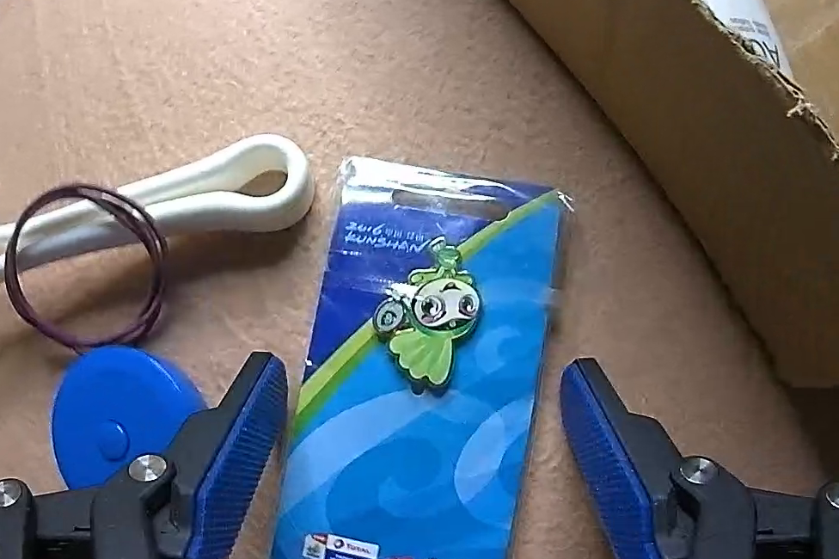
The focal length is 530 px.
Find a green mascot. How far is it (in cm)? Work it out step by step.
Position in the image: (420, 375)
Edges: (400, 372), (461, 245)
Size in pixels = sqrt((461 - 400)**2 + (372 - 245)**2) = 141 px
Actual size ~ 3.3 cm
Depth = focal length * actual size / size in pixels = 530 * 3.3 / 141 = 12.4 cm
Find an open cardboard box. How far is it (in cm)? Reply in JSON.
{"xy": [704, 84], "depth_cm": 9.4}
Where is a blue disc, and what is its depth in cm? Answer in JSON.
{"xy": [119, 424], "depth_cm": 11.1}
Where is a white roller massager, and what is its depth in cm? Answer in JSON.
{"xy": [76, 229], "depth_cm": 12.1}
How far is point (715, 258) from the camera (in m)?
0.127
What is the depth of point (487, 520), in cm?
10.7
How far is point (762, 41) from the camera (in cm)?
11.5
